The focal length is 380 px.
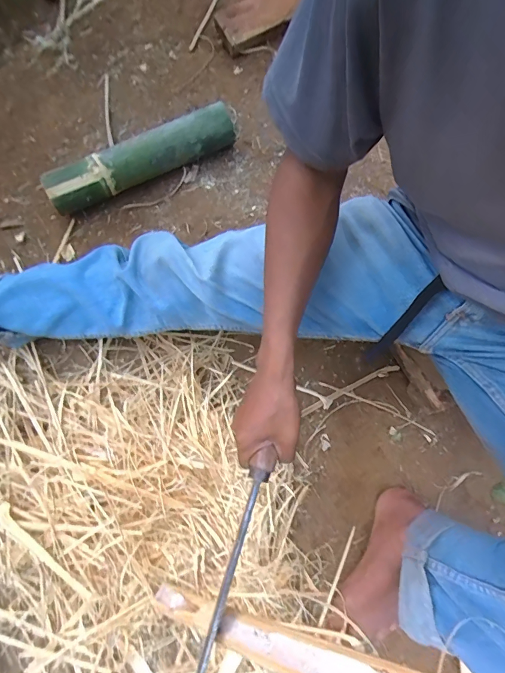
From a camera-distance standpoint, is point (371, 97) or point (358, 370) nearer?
point (371, 97)

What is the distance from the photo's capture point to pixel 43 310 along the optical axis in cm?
59.4

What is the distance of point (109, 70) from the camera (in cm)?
91.4

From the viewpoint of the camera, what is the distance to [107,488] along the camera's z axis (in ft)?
1.783

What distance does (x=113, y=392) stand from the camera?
63.9cm

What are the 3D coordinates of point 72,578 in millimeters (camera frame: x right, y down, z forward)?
(-248, 334, 527)

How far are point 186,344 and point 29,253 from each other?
0.395 m

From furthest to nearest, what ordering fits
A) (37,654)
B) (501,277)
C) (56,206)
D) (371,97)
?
(56,206) > (37,654) > (501,277) > (371,97)

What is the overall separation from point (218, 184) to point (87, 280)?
35.4cm

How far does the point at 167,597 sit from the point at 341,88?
61.5 cm

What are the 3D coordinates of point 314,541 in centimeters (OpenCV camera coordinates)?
(9.5, 31.6, 58.8)

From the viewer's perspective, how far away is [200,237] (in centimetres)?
74.3

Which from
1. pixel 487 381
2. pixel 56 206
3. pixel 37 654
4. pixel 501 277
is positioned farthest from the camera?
pixel 56 206

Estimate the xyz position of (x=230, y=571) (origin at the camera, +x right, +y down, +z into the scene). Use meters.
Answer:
(-0.024, 0.249, 0.404)

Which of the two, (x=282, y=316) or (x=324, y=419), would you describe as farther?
(x=324, y=419)

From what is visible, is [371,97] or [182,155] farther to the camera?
[182,155]

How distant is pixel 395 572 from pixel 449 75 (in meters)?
0.553

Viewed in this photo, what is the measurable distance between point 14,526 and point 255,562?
0.341m

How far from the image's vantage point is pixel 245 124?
0.814 meters

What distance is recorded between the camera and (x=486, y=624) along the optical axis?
0.364m

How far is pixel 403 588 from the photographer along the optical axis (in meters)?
0.453

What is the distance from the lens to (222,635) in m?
0.394

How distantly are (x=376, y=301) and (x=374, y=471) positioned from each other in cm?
30.8
